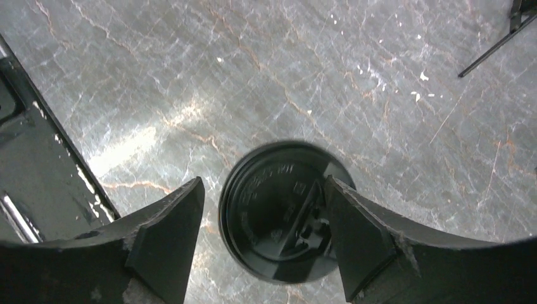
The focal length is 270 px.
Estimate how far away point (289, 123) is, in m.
0.28
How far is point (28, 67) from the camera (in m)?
0.25
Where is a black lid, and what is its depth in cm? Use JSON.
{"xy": [273, 224], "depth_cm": 15.8}
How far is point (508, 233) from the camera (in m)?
0.32
